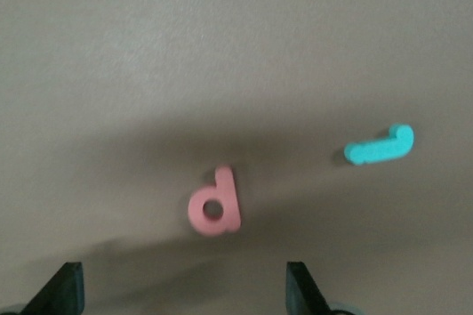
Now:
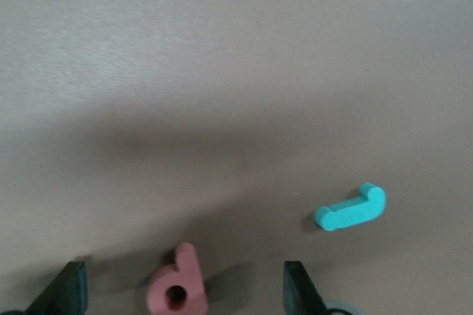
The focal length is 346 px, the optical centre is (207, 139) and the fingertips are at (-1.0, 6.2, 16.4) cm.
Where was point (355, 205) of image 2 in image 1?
[383, 141]
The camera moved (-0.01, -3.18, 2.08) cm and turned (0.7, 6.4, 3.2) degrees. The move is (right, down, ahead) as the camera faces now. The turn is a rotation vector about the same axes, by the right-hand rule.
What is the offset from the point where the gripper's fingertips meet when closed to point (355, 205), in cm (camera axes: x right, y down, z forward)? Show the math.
Match in image 1: (383, 141)
Lens distortion: small
Without the rotation = (383, 141) rotated by (-0.7, -6.4, -3.2) degrees = (337, 137)
Shift in y = 137 − 205 = -68 px
Pixels from centre = 137 − 139 = -2 px
Depth = (focal length × move down − pixels from centre × move ahead) / shift = (346 × (-3.18) − (-2) × 2.08) / (-68) = (-1100.28 − (-4.16)) / (-68) = -1096.12 / (-68) = 16.1 cm
Right of the camera = (x − centre x) × depth / focal length = (355 − 207) × 16.1 / 346 = 6.9 cm
Down from the camera = (y − centre y) × depth / focal length = (205 − 139) × 16.1 / 346 = 3.1 cm
From the fingertips = (right, down, depth) − fingertips = (6.9, 3.1, 16.1) − (-1.0, 6.2, 16.4) = (7.9, -3.1, -0.3) cm
Between the fingers? no
